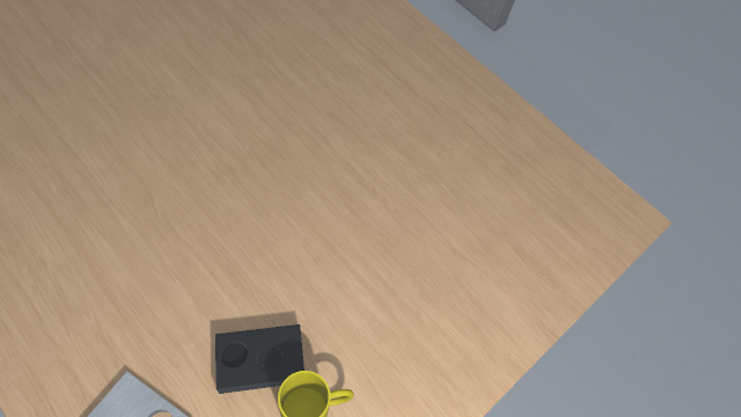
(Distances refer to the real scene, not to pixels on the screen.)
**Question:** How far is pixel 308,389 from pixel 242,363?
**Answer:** 110 mm

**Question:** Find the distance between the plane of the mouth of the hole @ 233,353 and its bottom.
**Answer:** 16 mm

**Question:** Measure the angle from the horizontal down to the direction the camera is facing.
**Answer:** 60 degrees

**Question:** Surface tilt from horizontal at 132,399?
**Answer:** 0 degrees

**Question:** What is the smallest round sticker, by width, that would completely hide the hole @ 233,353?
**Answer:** 42 mm

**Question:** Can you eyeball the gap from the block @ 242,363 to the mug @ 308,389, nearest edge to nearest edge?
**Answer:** 6 mm

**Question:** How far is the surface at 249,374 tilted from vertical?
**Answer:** 90 degrees

